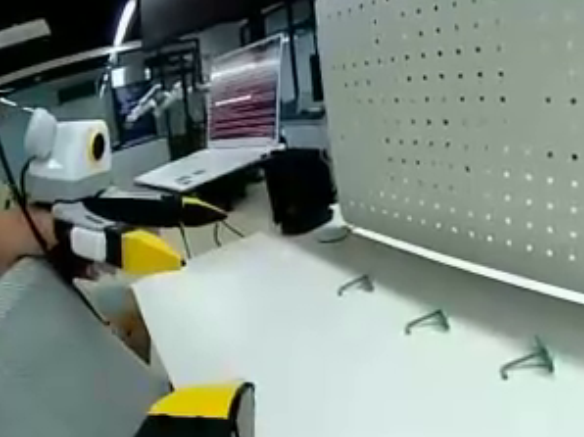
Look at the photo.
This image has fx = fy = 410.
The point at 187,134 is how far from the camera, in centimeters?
461.1cm

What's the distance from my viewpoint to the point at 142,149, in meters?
4.173m

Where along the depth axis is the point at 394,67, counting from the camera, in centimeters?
46.7cm

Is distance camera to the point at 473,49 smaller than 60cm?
yes

